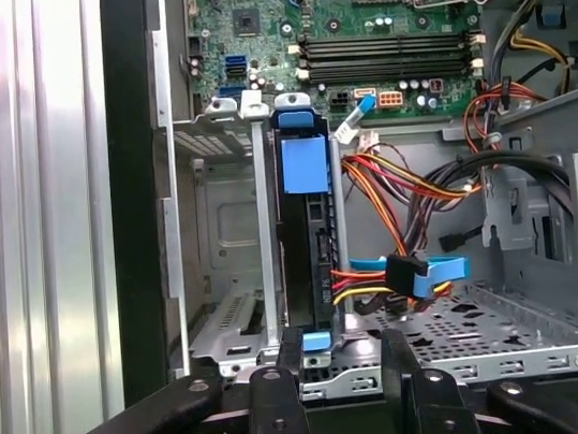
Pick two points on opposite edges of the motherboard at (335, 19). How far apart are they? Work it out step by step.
Real span ~ 24.5 cm
Edge pixels: (188, 19), (478, 19)
Apparent span = 478 - 188 = 290 px
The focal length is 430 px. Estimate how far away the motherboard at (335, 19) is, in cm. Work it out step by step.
Depth = focal length * real span / apparent span = 430 * 24.5 / 290 = 36.3 cm
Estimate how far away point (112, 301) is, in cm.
35.1
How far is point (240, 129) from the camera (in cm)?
23.9
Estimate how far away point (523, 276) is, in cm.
32.8
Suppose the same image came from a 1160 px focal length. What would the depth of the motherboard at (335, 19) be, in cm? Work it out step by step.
Depth = focal length * real span / apparent span = 1160 * 24.5 / 290 = 98.0 cm
